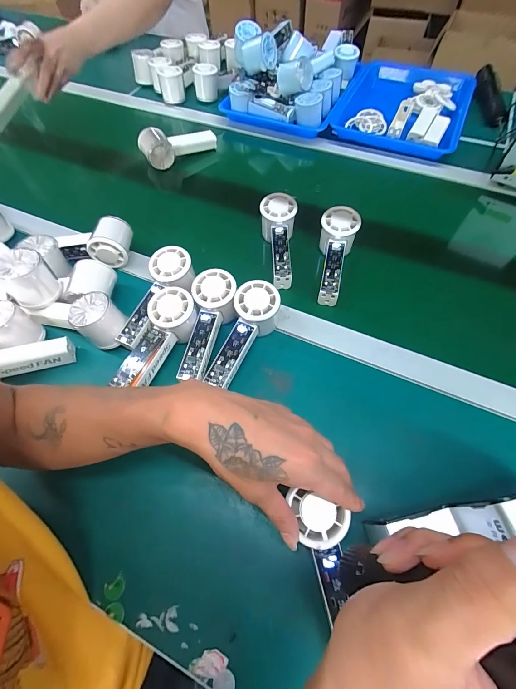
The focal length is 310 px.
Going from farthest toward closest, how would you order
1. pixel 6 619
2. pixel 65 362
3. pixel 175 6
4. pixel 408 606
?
pixel 175 6 > pixel 65 362 > pixel 6 619 > pixel 408 606

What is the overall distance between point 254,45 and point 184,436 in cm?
81.4

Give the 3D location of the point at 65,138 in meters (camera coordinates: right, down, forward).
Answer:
(-0.476, -0.509, 0.771)

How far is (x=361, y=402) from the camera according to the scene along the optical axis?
38.8 cm

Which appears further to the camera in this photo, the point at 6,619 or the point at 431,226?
the point at 431,226

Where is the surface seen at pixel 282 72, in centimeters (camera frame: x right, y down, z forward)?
(5.3, -58.2, 66.8)

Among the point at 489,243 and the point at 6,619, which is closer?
the point at 6,619

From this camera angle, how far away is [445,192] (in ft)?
2.039

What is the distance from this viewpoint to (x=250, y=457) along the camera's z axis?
223 millimetres

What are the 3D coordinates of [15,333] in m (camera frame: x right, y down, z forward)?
(-0.316, -0.014, 0.407)

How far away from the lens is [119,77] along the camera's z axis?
846mm

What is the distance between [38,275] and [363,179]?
0.642 metres

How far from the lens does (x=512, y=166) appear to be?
54.6 centimetres

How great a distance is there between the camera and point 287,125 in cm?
67.0

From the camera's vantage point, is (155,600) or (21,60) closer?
(155,600)

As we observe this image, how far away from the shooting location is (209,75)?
0.766 m

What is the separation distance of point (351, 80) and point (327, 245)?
56.2cm

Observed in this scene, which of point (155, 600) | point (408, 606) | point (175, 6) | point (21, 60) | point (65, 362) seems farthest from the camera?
point (175, 6)

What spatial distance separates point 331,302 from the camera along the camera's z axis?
447 mm

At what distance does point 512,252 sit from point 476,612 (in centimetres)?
74.2

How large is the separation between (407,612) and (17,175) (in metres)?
1.123

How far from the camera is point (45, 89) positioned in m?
0.652

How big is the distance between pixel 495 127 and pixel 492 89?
7.8cm
